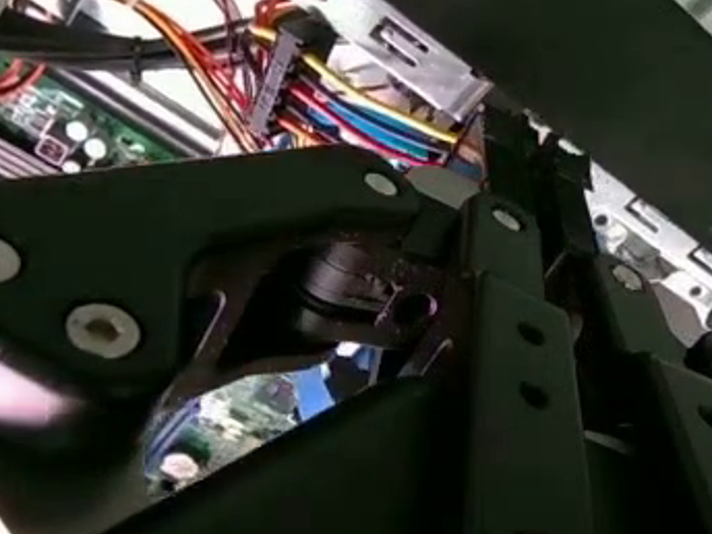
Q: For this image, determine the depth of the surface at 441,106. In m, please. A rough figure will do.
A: Depth: 0.17 meters.
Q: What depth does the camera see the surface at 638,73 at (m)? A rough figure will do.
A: It's roughly 0.16 meters from the lens.
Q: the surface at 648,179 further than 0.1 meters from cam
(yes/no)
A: Yes.
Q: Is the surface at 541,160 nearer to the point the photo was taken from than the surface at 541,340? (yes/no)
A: No.
